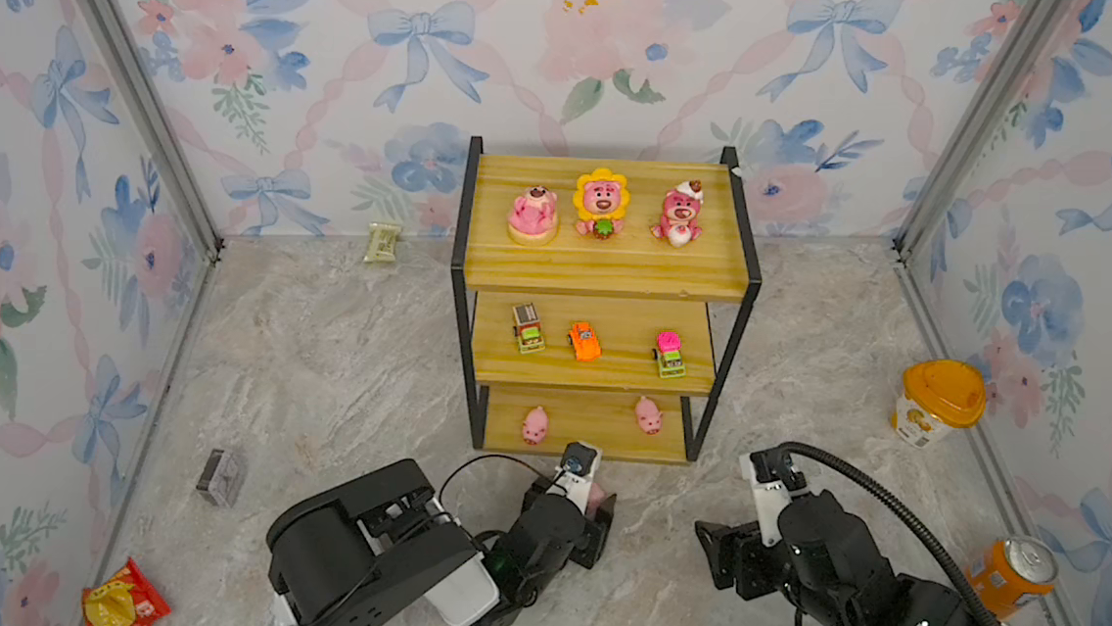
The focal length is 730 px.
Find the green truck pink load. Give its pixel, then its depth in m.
(670, 352), 0.835 m
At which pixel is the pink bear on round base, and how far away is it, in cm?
(535, 218), 72.8 cm
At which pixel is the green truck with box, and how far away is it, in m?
(526, 318), 0.855 m
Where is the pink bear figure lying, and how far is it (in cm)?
(679, 215), 71.6 cm
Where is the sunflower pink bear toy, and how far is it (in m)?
(601, 197), 0.721 m
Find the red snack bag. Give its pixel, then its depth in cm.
(126, 604), 82.2 cm
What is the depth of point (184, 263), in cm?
120.2
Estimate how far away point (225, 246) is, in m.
1.248
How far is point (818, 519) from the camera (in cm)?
61.7
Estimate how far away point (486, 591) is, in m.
0.683
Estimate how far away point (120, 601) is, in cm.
82.2
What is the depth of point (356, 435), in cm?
100.1
